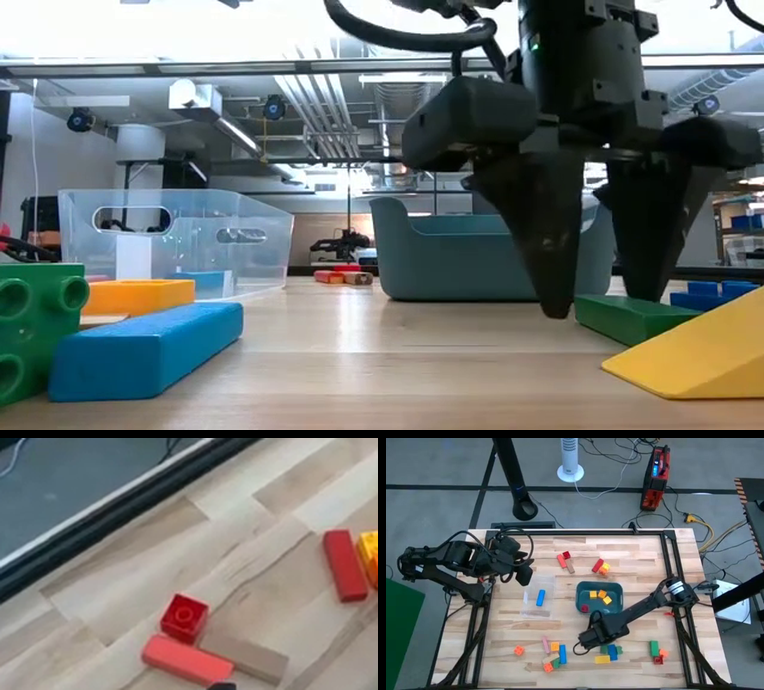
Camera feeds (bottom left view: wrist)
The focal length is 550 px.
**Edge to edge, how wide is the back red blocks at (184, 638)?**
3.7 centimetres

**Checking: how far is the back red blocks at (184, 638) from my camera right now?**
47.5 centimetres

